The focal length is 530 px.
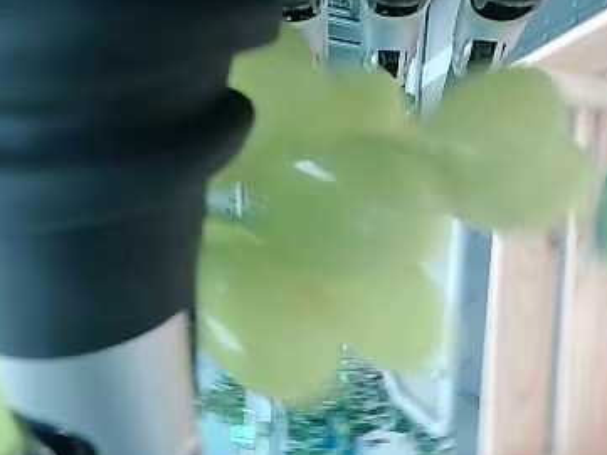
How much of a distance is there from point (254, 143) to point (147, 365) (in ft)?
0.210

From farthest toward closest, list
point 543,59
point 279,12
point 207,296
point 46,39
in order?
point 543,59 > point 207,296 > point 279,12 > point 46,39

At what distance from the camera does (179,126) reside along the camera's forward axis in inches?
2.31

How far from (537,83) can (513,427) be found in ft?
1.344

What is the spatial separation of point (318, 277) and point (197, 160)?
5.9 cm

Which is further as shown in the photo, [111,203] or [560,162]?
[560,162]

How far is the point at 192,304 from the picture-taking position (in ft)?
0.252

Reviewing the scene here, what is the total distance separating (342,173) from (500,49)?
74 mm

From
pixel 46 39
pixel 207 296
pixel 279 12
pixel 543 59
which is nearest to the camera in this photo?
pixel 46 39

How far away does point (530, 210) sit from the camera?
0.120 meters

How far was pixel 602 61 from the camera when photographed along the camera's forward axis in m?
0.434

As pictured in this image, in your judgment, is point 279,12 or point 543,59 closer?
point 279,12

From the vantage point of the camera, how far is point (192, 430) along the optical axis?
0.271 feet

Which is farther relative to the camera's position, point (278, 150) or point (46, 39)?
point (278, 150)

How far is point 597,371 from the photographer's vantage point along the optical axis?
46.7 cm

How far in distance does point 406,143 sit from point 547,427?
1.435 feet

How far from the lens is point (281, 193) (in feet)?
0.384

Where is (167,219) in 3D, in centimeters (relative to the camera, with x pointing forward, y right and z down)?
(6.4, -1.6, -0.1)

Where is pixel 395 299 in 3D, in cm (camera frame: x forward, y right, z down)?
(11.7, 2.1, 1.6)

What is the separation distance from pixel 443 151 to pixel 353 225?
27 millimetres

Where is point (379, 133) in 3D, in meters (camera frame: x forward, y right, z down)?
(0.119, 0.017, -0.021)

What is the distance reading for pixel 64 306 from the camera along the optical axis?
62mm

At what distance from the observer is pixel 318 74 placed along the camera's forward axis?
13.1cm
